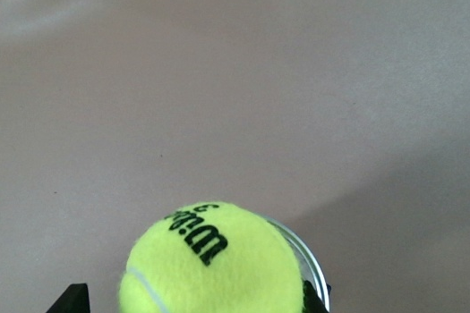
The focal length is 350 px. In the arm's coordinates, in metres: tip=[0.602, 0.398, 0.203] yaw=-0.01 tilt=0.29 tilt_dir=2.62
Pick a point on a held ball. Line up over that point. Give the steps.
Held ball: at (211, 290)
Going straight down, the gripper lands at: (192, 288)
Error right in the picture ~ 0.021 m
Error up in the picture ~ 0.015 m
Picture right, in the arm's axes = (cos(yaw), sin(yaw)) = (cos(-0.01), sin(-0.01)) = (1.000, -0.010)
Picture up, in the arm's axes = (-sin(yaw), cos(yaw)) = (0.010, 1.000)
Move = error right * picture right + error up * picture up = 0.021 * (1.000, -0.010) + 0.015 * (0.010, 1.000) = (0.021, 0.015) m
Target = tip + move = (0.602, 0.398) + (0.021, 0.015) = (0.623, 0.413) m
Length of the move = sqrt(0.021**2 + 0.015**2) = 0.026 m
Lined up to begin with (within 0.02 m)? 0.026 >= 0.02, so no
